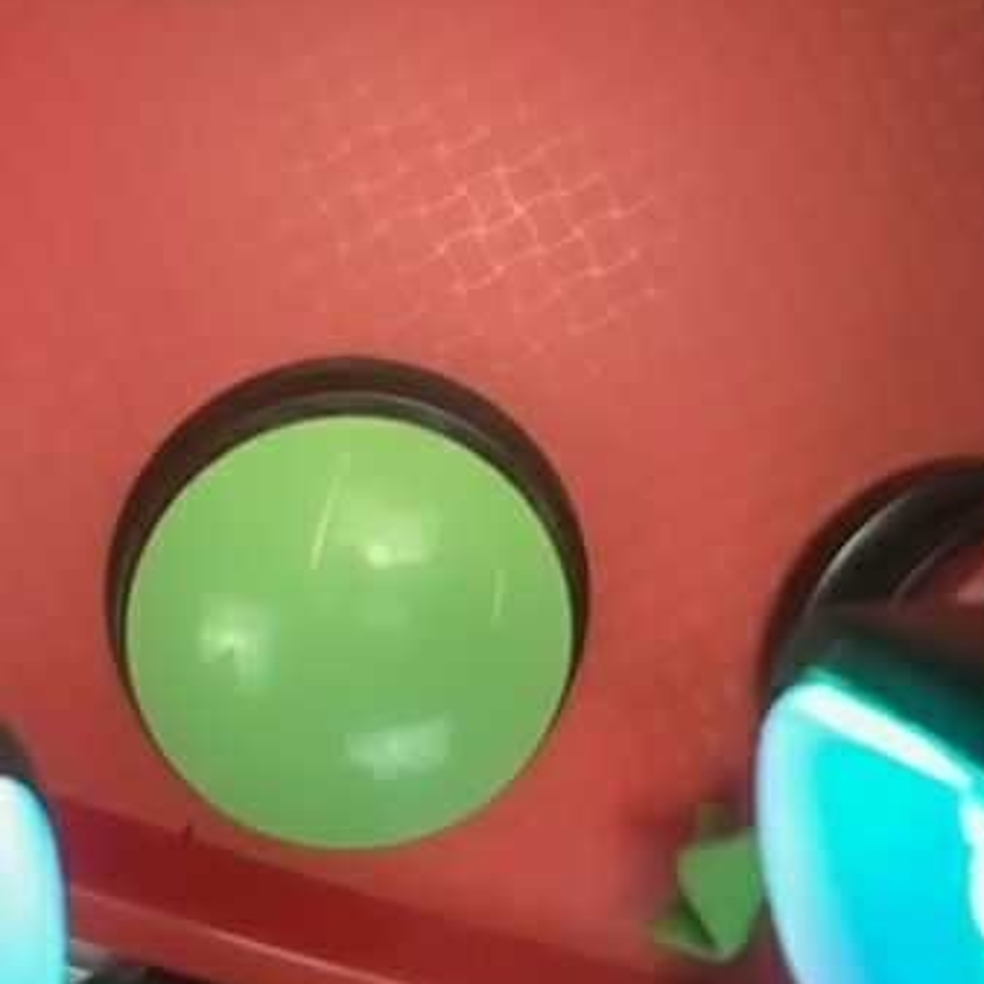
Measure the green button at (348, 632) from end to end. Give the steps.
True span ~ 7.1 cm
Edges: (127, 632), (573, 632)
Apparent span = 573 - 127 = 446 px
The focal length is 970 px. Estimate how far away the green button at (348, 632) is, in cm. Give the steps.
Depth = focal length * true span / apparent span = 970 * 7.1 / 446 = 15.4 cm
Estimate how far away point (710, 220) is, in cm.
18.4
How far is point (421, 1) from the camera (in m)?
0.178
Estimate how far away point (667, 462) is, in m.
0.186
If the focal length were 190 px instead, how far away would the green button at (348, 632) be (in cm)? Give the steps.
Depth = focal length * true span / apparent span = 190 * 7.1 / 446 = 3.0 cm
